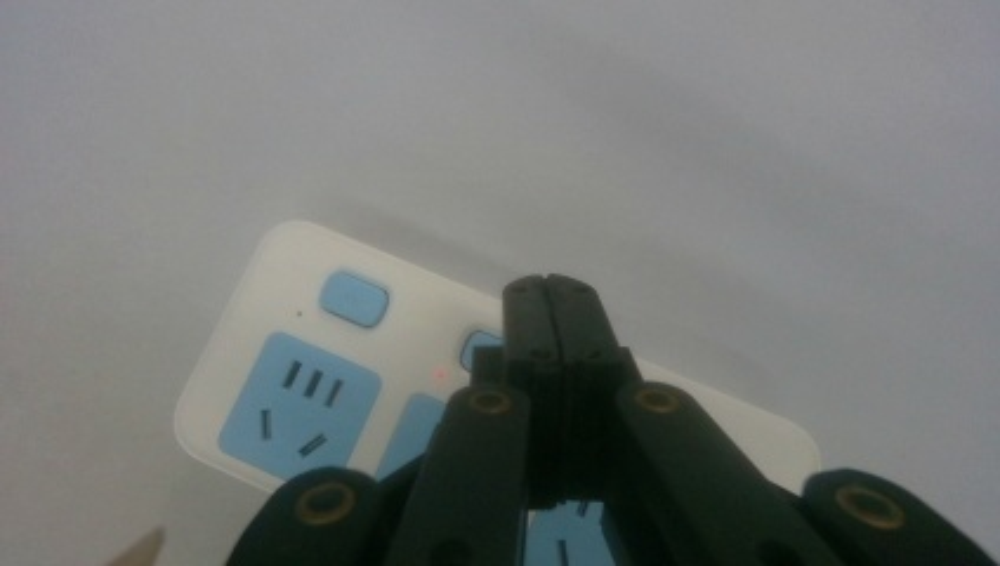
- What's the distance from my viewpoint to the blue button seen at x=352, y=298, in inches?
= 5.6
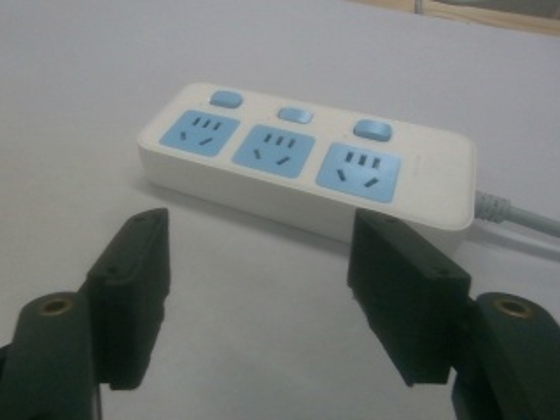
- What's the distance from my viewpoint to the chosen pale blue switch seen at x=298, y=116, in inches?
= 8.3
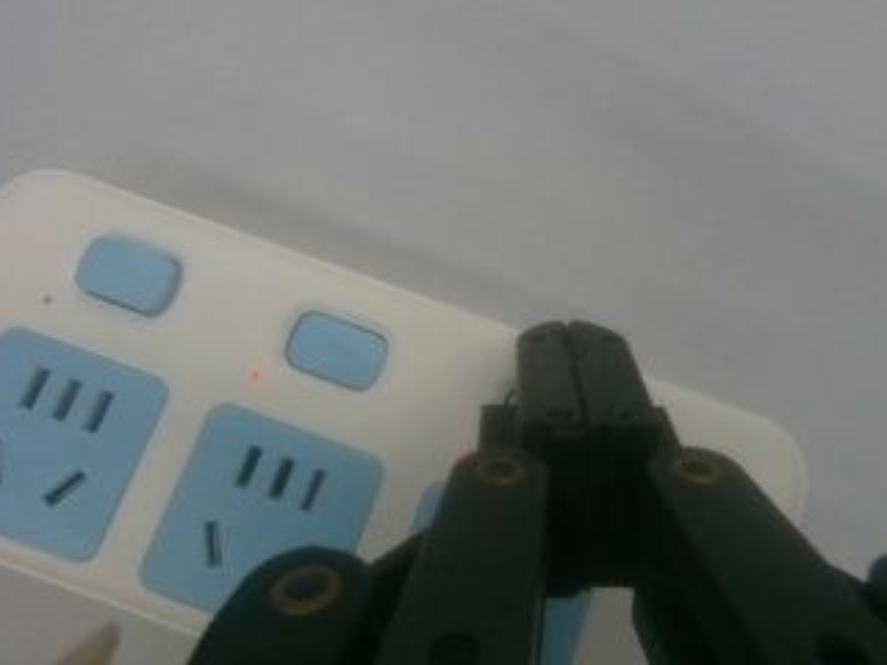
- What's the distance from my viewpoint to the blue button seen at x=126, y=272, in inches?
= 4.5
